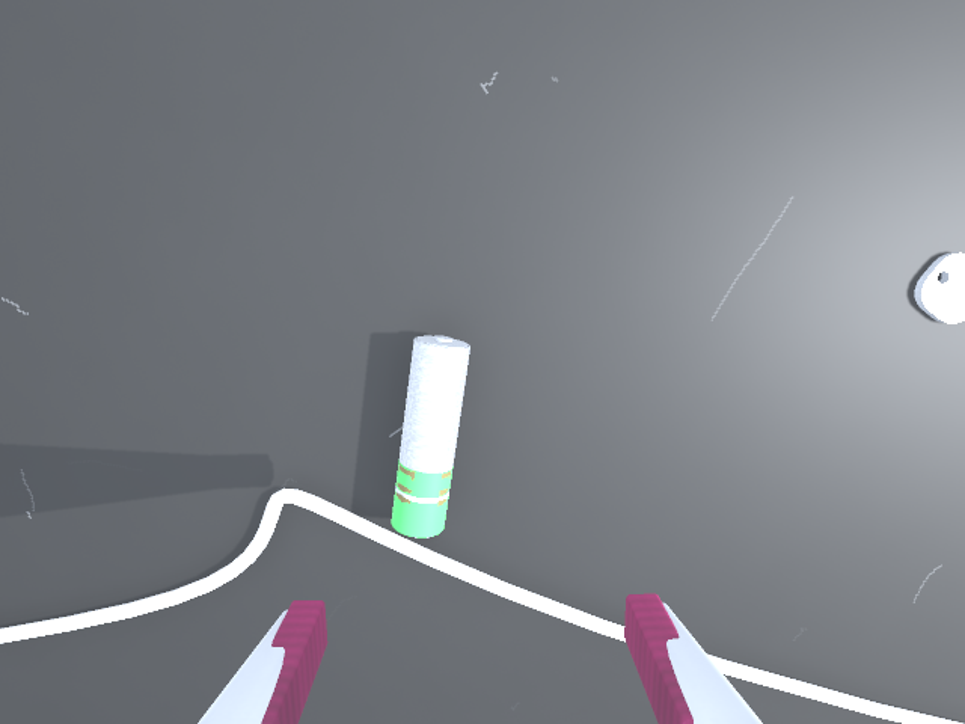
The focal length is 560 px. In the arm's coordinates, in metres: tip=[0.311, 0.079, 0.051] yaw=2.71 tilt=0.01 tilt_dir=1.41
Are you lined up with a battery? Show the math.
Battery: at (430, 435)
Where the gripper would land: (473, 457)
Offset right in the image ≈ -0.014 m
Offset up in the image ≈ 0.014 m
Image right, in the arm's axes = (cos(yaw), sin(yaw)) = (cos(2.71), sin(2.71)) = (-0.908, 0.418)
Image up, in the arm's axes = (-sin(yaw), cos(yaw)) = (-0.418, -0.908)
Move = offset right × image right + offset up × image up = -0.014 × (-0.908, 0.418) + 0.014 × (-0.418, -0.908) = (0.007, -0.019) m
Goal = tip + move = (0.311, 0.079) + (0.007, -0.019) = (0.318, 0.060) m
Length of the move = √(0.007² + (-0.019)²) = 0.02025 m
Lined up (within 0.02 m)? 0.02025 ≥ 0.02, so no
